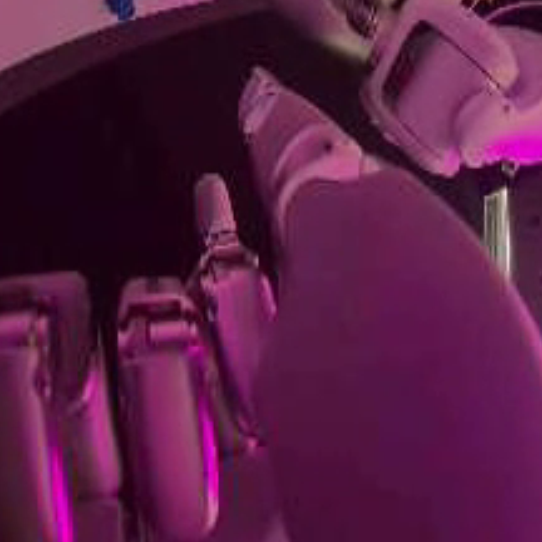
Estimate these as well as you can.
The z-distance from the camera to the surface at (186, 11) is 35.7 cm.
The surface at (58, 58) lies at roughly 25.1 cm from the camera.
In camera coordinates, the surface at (41, 89) has a depth of 26.7 cm.
The surface at (169, 6) has a depth from the camera of 31.0 cm.
The distance from the camera to the surface at (538, 257) is 172.6 cm.
In terms of distance to the camera, between the surface at (23, 84) and the surface at (207, 8) the larger belongs to the surface at (207, 8).
From the surface at (23, 84) to the surface at (186, 11) it is 20.6 cm.
